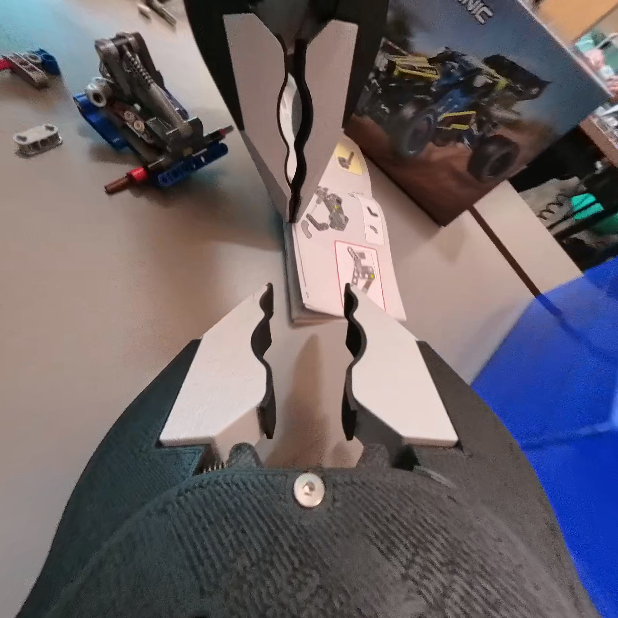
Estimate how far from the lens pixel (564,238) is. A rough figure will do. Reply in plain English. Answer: From the lens, pixel (564,238) is about 144 cm away.
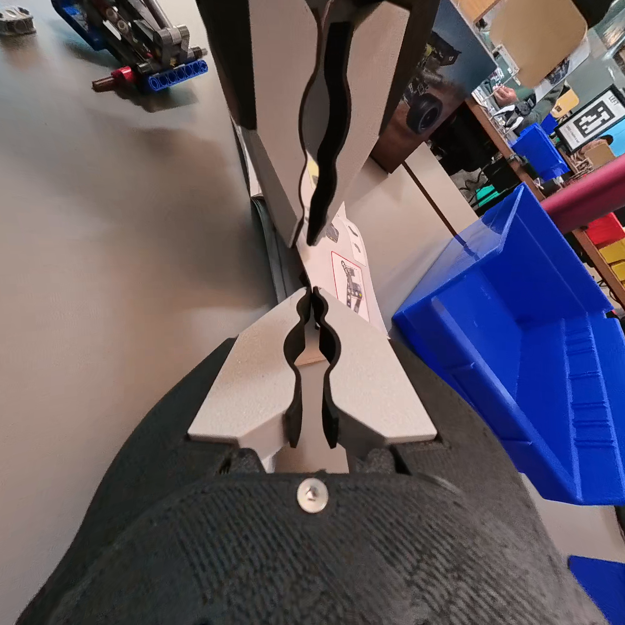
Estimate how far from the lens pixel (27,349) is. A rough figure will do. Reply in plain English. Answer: From the lens, pixel (27,349) is about 11 cm away.
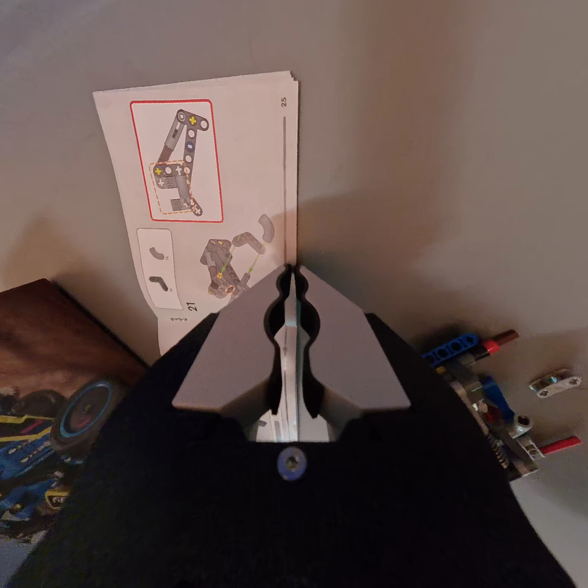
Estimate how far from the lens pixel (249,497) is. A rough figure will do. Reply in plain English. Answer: From the lens, pixel (249,497) is about 5 cm away.
